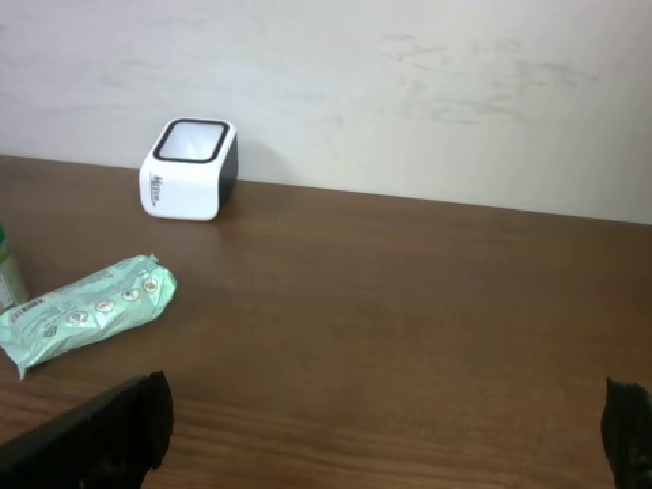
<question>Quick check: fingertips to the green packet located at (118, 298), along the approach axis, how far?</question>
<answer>21.2 centimetres</answer>
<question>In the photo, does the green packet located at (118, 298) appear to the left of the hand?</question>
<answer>yes</answer>
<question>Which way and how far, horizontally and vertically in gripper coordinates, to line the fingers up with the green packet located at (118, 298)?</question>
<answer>19.7 centimetres left; 10.5 centimetres down</answer>
